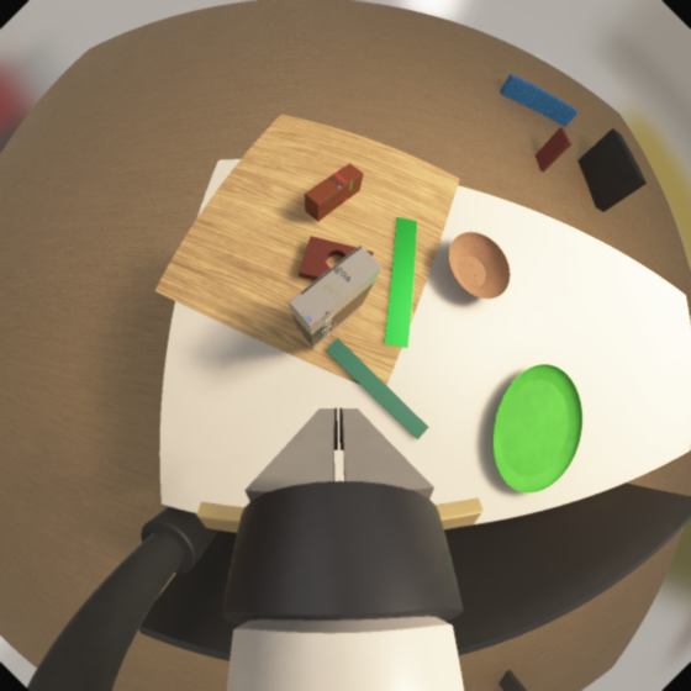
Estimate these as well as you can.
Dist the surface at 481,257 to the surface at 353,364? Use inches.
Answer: 10.0 in
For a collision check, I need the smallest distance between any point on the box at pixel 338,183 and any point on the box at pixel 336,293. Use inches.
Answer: 4.5 in
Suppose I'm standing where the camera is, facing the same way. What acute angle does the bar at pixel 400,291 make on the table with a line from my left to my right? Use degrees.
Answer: 82°
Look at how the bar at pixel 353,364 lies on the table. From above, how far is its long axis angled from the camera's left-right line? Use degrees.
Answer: 44°
